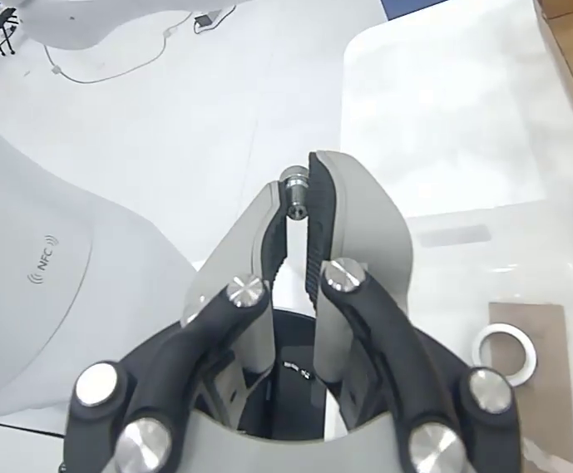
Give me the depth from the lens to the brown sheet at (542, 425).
0.33 m
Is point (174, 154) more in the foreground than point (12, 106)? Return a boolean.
true
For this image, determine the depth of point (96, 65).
2.91 m
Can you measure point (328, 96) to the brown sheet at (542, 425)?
1.55 m
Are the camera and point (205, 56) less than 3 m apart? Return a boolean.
true
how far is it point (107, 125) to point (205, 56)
0.77 m
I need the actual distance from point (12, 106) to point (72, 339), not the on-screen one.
3.91 m
